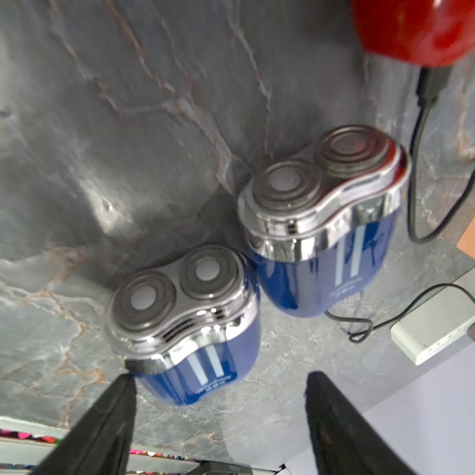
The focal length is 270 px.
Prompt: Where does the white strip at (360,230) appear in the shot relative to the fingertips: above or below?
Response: In the shot, the white strip at (360,230) is above the fingertips.

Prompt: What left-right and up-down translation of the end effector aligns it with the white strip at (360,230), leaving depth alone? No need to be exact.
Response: 2 in right and 2 in up in the end effector's frame.

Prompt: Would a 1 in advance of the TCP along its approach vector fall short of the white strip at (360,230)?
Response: No.

